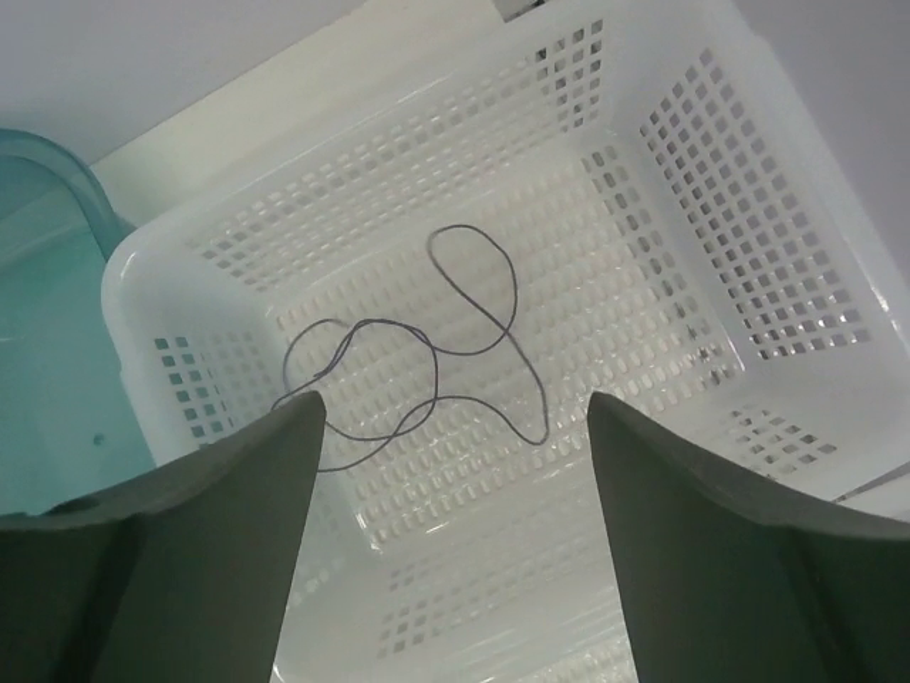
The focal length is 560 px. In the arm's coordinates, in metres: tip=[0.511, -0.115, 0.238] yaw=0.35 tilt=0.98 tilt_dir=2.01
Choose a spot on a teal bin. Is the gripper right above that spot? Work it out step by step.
Teal bin: at (71, 437)
Going straight down, the gripper lands at: (496, 405)
Error right in the image ~ -0.315 m
Error up in the image ~ -0.025 m
Image right, in the arm's axes = (cos(yaw), sin(yaw)) = (cos(0.35), sin(0.35)) = (0.939, 0.343)
Image up, in the arm's axes = (-sin(yaw), cos(yaw)) = (-0.343, 0.939)
Move = error right * image right + error up * image up = -0.315 * (0.939, 0.343) + (-0.025) * (-0.343, 0.939) = (-0.287, -0.132) m
Goal = tip + move = (0.511, -0.115) + (-0.287, -0.132) = (0.224, -0.247) m
Distance to move = sqrt((-0.287)**2 + (-0.132)**2) = 0.316 m
Lined up (within 0.02 m)? 0.316 >= 0.02, so no
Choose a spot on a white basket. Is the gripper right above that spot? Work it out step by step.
White basket: at (633, 143)
Going straight down, the gripper lands at: (496, 405)
Error right in the image ~ 0.094 m
Error up in the image ~ 0.175 m
Image right, in the arm's axes = (cos(yaw), sin(yaw)) = (cos(0.35), sin(0.35)) = (0.939, 0.343)
Image up, in the arm's axes = (-sin(yaw), cos(yaw)) = (-0.343, 0.939)
Move = error right * image right + error up * image up = 0.094 * (0.939, 0.343) + 0.175 * (-0.343, 0.939) = (0.028, 0.197) m
Goal = tip + move = (0.511, -0.115) + (0.028, 0.197) = (0.539, 0.082) m
Distance to move = sqrt(0.028**2 + 0.197**2) = 0.199 m
Lined up (within 0.02 m)? 0.199 >= 0.02, so no
